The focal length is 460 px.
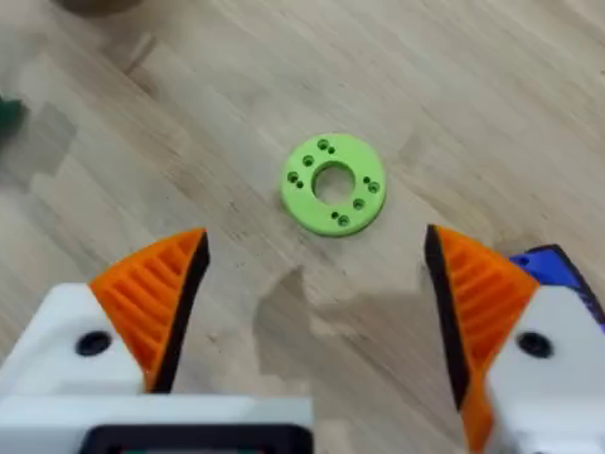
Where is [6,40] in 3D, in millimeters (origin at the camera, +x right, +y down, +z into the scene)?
(-294, -185, 455)

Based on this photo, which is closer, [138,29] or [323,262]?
[323,262]

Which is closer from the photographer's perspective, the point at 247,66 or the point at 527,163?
the point at 527,163

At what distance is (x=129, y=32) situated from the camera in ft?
1.462

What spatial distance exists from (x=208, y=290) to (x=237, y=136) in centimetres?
14.2

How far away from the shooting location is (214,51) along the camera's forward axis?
0.435 metres

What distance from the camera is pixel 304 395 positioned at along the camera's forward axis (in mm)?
387

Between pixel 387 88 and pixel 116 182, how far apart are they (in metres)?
0.263

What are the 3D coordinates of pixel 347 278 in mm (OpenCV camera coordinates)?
(38, 44, 397)

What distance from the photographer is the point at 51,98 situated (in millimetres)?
442

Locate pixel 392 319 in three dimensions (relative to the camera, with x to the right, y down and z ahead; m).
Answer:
(0.076, 0.078, 0.389)

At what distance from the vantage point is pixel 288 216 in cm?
40.8

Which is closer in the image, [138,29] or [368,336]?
[368,336]

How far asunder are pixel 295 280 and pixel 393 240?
9.2cm

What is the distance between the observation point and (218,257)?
0.408m

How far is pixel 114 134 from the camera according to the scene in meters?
0.432

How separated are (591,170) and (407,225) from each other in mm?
163

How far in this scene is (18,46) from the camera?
45.3cm

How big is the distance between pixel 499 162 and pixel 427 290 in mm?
129

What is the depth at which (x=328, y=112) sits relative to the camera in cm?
41.8

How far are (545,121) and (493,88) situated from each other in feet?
0.173
